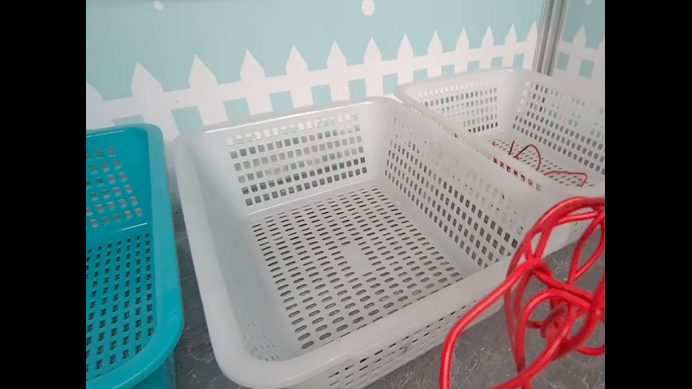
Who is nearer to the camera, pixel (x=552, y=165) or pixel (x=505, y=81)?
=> pixel (x=552, y=165)
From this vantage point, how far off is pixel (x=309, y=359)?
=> about 19.4 cm
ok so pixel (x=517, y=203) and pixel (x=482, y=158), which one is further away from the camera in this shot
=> pixel (x=482, y=158)
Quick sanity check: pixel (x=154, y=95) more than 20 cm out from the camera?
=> yes
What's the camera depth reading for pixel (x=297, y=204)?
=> about 50.3 cm
